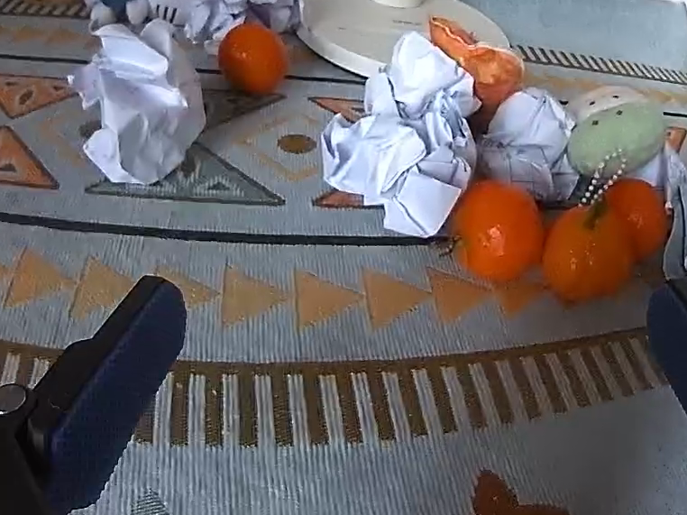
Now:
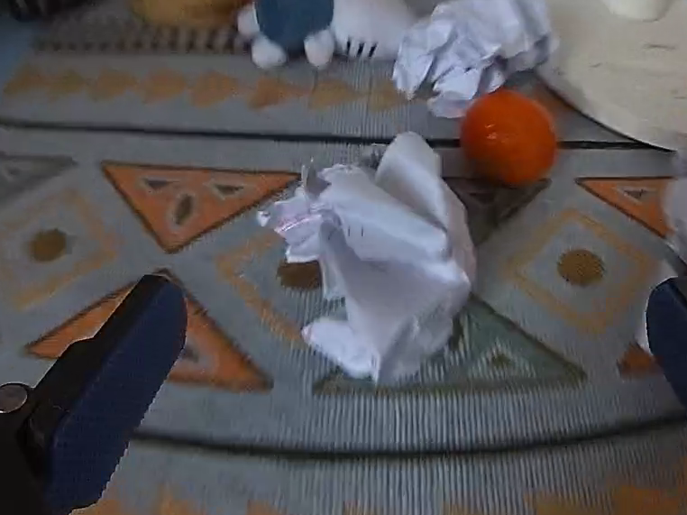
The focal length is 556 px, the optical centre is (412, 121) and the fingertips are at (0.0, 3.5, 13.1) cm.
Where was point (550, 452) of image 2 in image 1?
[246, 244]
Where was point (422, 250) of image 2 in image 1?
[153, 74]
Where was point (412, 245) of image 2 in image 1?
[148, 71]
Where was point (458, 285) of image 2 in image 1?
[180, 109]
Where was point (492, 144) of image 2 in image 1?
[237, 59]
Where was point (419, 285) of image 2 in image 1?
[150, 98]
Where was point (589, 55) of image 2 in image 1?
[337, 21]
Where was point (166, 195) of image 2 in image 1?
[16, 89]
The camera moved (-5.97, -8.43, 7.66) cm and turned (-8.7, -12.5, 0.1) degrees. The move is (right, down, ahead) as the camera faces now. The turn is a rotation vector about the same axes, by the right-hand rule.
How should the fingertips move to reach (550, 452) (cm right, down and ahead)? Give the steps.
Same point in image 1: (246, 244)
Lens distortion: too large to triangulate
Depth ≈ 14.2 cm
Right of the camera ≈ 4.1 cm
Down from the camera ≈ 9.9 cm
Offset = (right, down, depth) − fingertips = (4.1, 9.9, 14.2) − (0.0, 3.5, 13.1) = (4.1, 6.4, 1.1) cm
Between the fingers? no
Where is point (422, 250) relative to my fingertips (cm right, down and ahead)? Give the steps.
Same point in image 1: (153, 74)
Lens distortion: significant, but it mostly cancels in the depth
Corrected for the turn = (153, 74) rotated by (8.7, 12.5, -0.1) degrees = (285, -6)
Disparity in y = -6 − 250 = -256 px
Pixels from centre = -6 − 121 = -127 px
Depth = (focal length × move down − pixels from centre × move ahead) / disparity = (556 × (-8.43) − (-127) × 7.66) / (-256) = (-4687.08 − (-972.82)) / (-256) = -3714.26 / (-256) = 14.5 cm
Right of the camera = (x − centre x) × depth / focal length = (422 − 412) × 14.5 / 556 = 0.3 cm
Down from the camera = (y − centre y) × depth / focal length = (250 − 121) × 14.5 / 556 = 3.4 cm
Offset = (right, down, depth) − fingertips = (0.3, 3.4, 14.5) − (0.0, 3.5, 13.1) = (0.3, -0.1, 1.4) cm
Between the fingers? maybe
